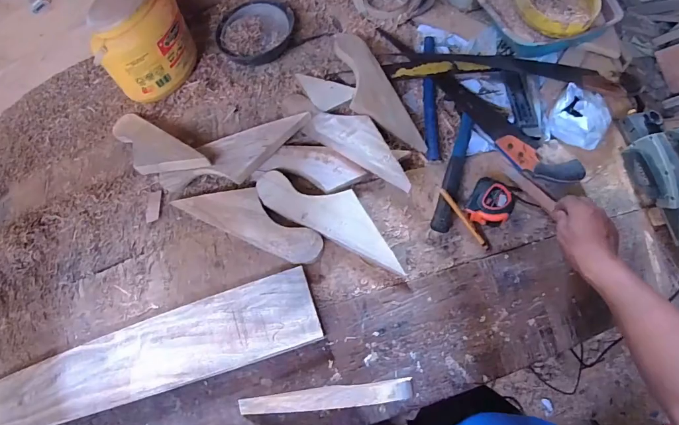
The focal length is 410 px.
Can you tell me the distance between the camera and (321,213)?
1.958ft

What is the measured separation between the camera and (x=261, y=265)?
61.0 cm

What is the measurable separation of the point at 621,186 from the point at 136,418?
94.0 cm

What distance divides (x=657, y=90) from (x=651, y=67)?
0.175 m

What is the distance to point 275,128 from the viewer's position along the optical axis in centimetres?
61.0

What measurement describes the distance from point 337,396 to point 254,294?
19.3 centimetres

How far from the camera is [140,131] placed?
24.92 inches

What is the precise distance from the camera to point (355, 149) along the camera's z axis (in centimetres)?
61.8

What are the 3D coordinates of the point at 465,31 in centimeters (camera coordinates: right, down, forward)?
(22.3, -36.0, 71.5)

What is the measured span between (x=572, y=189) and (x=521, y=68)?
247mm

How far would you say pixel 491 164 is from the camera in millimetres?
628

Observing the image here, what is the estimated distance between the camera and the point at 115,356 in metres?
0.540

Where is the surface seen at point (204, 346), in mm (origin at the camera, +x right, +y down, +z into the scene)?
(-202, 181, 544)

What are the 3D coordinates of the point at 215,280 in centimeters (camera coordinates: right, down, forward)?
(-19.5, 9.8, 60.6)

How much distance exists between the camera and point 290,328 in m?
0.547

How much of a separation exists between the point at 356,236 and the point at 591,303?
421 millimetres

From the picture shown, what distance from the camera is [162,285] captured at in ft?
1.986

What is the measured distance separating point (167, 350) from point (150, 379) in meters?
0.053
